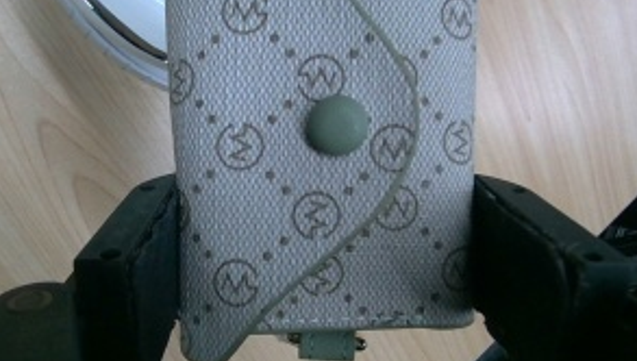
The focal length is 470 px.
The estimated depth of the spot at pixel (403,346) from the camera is 32.8 cm.
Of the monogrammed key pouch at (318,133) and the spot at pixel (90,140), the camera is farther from the spot at pixel (90,140).
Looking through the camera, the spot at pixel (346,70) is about 8.3 cm away.
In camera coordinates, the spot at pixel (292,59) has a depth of 8.2 cm.
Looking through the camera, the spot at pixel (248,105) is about 8.2 cm away.
